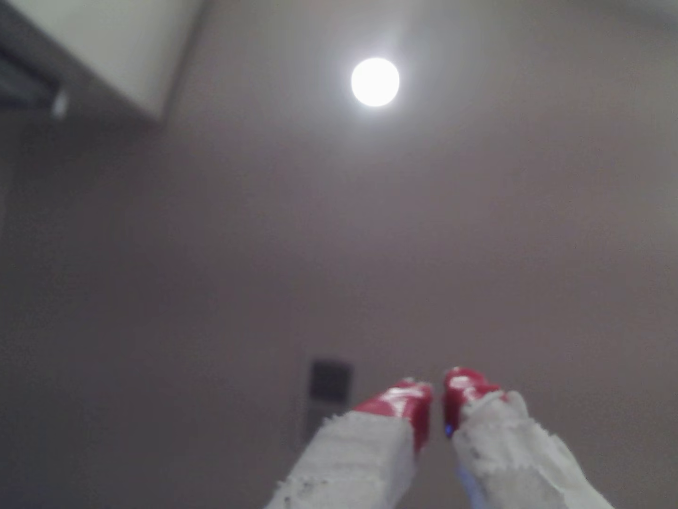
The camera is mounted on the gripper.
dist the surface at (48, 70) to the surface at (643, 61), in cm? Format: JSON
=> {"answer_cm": 96.9}
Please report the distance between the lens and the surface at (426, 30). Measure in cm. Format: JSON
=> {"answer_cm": 87.3}
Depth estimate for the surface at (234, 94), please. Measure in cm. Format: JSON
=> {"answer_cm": 90.0}
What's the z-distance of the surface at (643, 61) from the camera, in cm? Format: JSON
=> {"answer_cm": 83.3}
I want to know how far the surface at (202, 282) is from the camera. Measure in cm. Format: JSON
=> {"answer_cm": 88.8}
